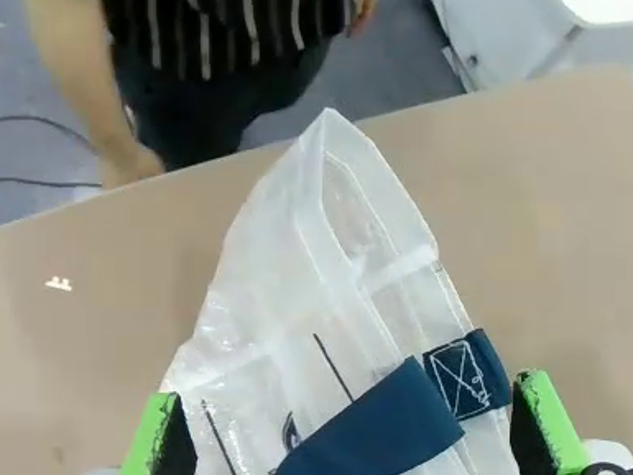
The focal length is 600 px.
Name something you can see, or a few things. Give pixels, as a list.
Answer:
- shopping bag (347, 378)

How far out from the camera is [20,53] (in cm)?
147.7

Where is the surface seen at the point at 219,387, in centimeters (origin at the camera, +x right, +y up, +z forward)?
(-7.3, -11.0, 42.9)

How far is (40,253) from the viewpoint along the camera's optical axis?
460mm

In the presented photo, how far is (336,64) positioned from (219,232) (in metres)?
1.376

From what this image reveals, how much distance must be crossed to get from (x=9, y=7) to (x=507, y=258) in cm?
161.9

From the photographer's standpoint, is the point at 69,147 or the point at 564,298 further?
the point at 69,147

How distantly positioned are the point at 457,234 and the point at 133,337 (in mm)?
321

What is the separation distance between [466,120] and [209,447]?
43.2 centimetres

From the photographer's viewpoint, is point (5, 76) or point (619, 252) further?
point (5, 76)

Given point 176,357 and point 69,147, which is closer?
point 176,357

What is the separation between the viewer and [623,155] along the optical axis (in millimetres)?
698

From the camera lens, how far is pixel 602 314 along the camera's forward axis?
1.934 feet

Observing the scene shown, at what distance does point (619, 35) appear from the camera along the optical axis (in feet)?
4.574

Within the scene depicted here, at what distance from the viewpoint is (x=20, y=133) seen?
4.563ft

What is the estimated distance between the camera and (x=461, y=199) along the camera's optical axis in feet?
1.949

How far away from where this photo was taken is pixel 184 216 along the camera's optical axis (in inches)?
19.97

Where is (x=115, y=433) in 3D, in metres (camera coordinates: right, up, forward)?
(-0.157, -0.149, 0.426)
